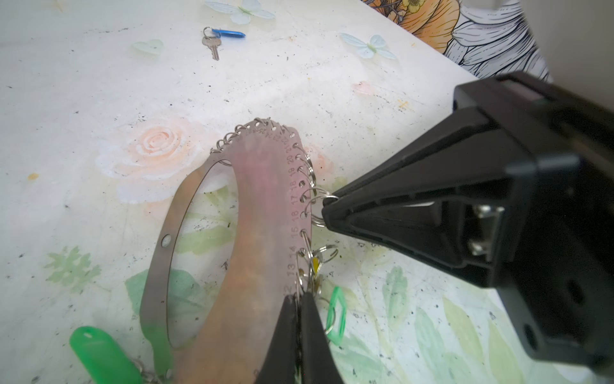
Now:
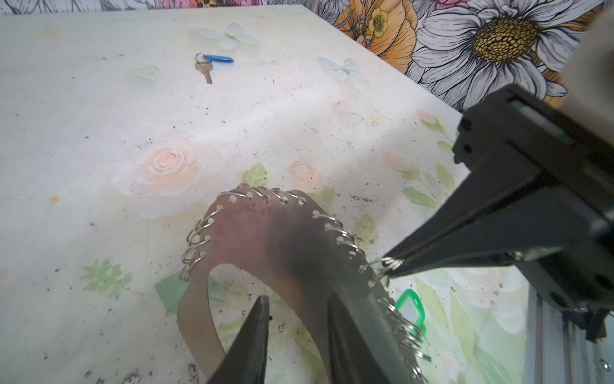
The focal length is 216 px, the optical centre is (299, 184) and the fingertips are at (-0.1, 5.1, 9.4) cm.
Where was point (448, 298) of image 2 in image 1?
[486, 326]
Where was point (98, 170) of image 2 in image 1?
[83, 147]
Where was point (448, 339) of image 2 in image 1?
[483, 381]
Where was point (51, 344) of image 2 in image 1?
[2, 340]
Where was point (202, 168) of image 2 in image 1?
[196, 150]
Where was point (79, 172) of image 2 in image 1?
[62, 148]
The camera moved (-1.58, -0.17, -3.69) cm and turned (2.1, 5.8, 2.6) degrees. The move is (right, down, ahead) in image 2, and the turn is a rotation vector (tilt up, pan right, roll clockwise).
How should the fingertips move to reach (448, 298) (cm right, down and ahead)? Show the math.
Same point in image 1: (486, 326)
Lens distortion: small
Without the rotation = (486, 326) rotated by (-2.1, -5.8, -2.6) degrees = (460, 318)
Disparity in y = 318 − 298 = 20 px
Pixels from centre = 318 − 184 = 134 px
Depth = (focal length × move down − pixels from centre × move ahead) / disparity = (216 × (-0.17) − 134 × (-3.69)) / 20 = (-36.72 − (-494.46)) / 20 = 457.74 / 20 = 22.9 cm
Right of the camera ≈ 15.9 cm
Down from the camera ≈ 11.3 cm
Offset = (right, down, depth) − fingertips = (15.9, 11.3, 22.9) − (-0.1, 5.1, 9.4) = (16.0, 6.2, 13.5) cm
Is that point where the fingertips would close? no
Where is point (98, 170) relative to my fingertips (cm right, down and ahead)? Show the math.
Same point in image 1: (83, 147)
Lens distortion: small
Without the rotation = (83, 147) rotated by (-2.1, -5.8, -2.6) degrees = (34, 163)
Disparity in x = 34 − 98 = -64 px
Pixels from centre = 34 − 299 = -265 px
Depth = (focal length × move right − pixels from centre × move ahead) / disparity = (216 × (-1.58) − (-265) × (-3.69)) / (-64) = (-341.28 − 977.85) / (-64) = -1319.13 / (-64) = 20.6 cm
Right of the camera = (x − centre x) × depth / focal length = (98 − 299) × 20.6 / 216 = -19.2 cm
Down from the camera = (y − centre y) × depth / focal length = (170 − 184) × 20.6 / 216 = -1.3 cm
Offset = (right, down, depth) − fingertips = (-19.2, -1.3, 20.6) − (-0.1, 5.1, 9.4) = (-19.1, -6.4, 11.2) cm
Is that point where the fingertips would close? no
